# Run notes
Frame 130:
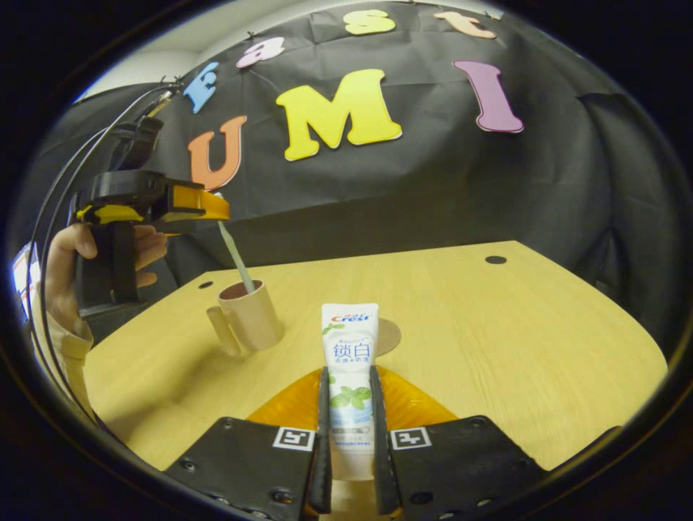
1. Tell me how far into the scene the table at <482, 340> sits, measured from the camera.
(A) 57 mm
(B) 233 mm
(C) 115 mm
(B)
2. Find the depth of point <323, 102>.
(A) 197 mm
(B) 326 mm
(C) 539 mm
(C)
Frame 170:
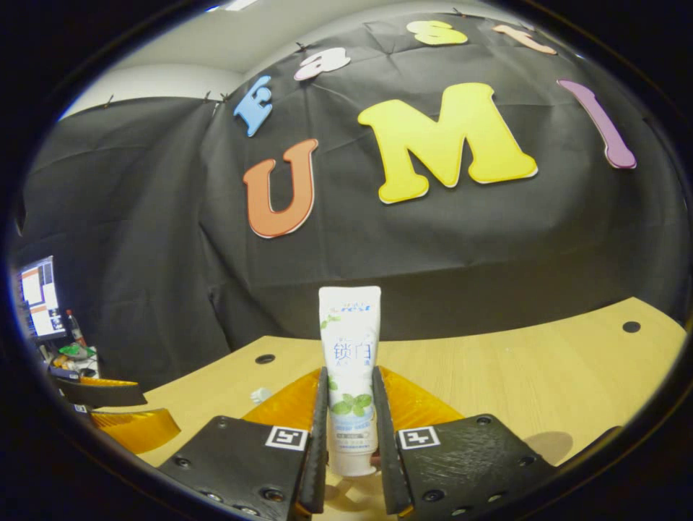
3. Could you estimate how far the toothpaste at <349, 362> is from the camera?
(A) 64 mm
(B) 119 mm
(B)
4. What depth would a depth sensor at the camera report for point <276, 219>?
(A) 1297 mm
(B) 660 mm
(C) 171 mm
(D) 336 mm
(B)
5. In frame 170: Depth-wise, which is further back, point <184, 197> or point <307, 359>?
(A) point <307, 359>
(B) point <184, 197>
(B)
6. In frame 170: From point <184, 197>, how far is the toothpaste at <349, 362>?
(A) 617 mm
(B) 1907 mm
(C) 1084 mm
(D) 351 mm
(C)
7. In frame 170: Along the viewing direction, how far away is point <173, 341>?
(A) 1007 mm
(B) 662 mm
(B)
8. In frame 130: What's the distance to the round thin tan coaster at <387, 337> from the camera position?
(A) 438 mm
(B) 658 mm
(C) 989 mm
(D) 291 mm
(D)
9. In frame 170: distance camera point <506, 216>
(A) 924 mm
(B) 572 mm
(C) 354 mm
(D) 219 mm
(C)
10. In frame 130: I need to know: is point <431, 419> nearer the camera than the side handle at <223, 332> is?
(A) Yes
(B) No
(A)
